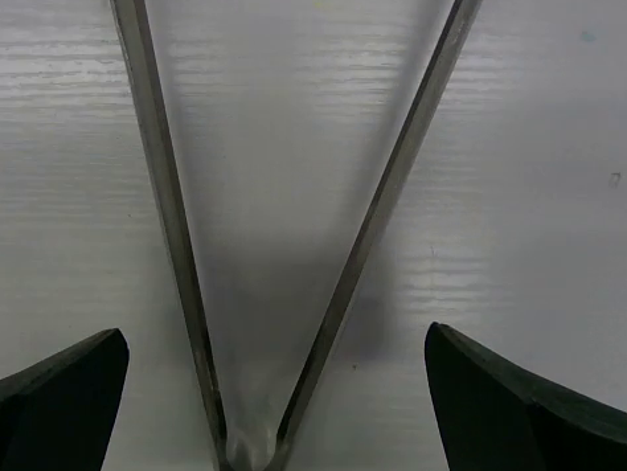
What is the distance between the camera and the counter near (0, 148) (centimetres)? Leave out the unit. 15.8
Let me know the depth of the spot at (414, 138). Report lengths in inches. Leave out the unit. 6.5
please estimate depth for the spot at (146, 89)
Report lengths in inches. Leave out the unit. 6.2
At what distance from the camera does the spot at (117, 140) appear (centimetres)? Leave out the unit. 16.0
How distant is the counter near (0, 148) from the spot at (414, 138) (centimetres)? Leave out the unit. 12.8
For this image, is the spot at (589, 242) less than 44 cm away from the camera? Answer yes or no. Yes
